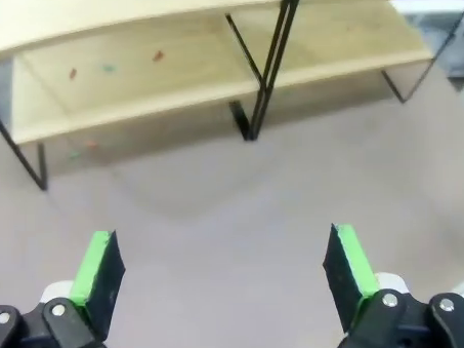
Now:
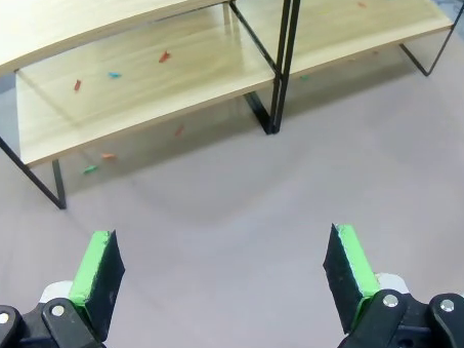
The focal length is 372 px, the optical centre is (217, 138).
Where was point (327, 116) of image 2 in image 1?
[304, 130]
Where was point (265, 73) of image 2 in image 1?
[251, 83]
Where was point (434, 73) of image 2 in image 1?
[411, 100]
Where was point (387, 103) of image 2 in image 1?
[363, 123]
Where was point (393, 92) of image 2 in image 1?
[370, 114]
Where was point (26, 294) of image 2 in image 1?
[0, 269]
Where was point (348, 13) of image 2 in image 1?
[336, 36]
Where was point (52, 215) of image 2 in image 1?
[34, 196]
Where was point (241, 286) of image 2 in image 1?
[207, 281]
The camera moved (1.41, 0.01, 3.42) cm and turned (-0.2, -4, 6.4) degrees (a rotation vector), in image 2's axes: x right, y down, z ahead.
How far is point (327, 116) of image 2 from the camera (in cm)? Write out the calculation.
Same point in image 1: (304, 130)
Lens distortion: small
Without the rotation = (304, 130) rotated by (0.2, 4, -6.4) degrees = (330, 117)
Parallax in x = 330 - 327 = 3 px, too small to triangulate
Estimated depth ≈ 69.9 cm
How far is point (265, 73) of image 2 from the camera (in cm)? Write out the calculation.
Same point in image 1: (251, 83)
Lens distortion: small
Without the rotation = (251, 83) rotated by (0.2, 4, -6.4) degrees = (271, 76)
Parallax in x = 271 - 265 = 6 px, too small to triangulate
Estimated depth ≈ 55.2 cm
